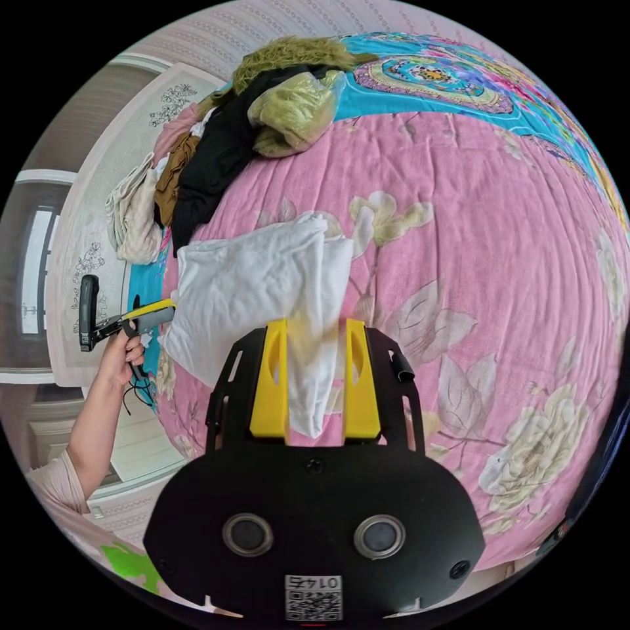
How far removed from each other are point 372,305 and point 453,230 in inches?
3.96

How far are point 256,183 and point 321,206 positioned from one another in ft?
0.482

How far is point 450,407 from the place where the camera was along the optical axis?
126 mm

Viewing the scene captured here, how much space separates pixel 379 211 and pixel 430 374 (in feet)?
0.502

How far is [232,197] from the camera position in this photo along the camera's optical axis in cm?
24.8

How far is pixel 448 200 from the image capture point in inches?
4.63

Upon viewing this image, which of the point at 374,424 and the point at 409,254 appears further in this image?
the point at 409,254

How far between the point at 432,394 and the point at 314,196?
233 mm

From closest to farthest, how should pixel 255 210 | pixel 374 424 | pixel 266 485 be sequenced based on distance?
pixel 266 485 → pixel 374 424 → pixel 255 210

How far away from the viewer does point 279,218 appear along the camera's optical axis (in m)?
0.199

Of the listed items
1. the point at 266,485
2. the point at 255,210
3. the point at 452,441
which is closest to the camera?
the point at 266,485

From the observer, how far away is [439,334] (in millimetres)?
132

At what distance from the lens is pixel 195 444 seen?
0.953ft

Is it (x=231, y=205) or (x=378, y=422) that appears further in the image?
(x=231, y=205)

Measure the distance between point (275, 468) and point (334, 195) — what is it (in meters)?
0.221

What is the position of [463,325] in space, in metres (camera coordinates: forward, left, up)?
(0.121, -0.121, -0.002)

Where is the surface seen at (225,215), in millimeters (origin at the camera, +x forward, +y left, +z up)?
(249, 147, 175)

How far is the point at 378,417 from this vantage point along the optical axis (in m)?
0.062

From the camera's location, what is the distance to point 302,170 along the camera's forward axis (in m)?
0.191

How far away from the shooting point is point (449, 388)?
12.7cm

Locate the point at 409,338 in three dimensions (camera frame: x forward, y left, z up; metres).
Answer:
(0.143, -0.079, -0.013)

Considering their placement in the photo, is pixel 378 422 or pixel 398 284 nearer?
pixel 378 422

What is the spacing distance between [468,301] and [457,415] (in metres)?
0.100
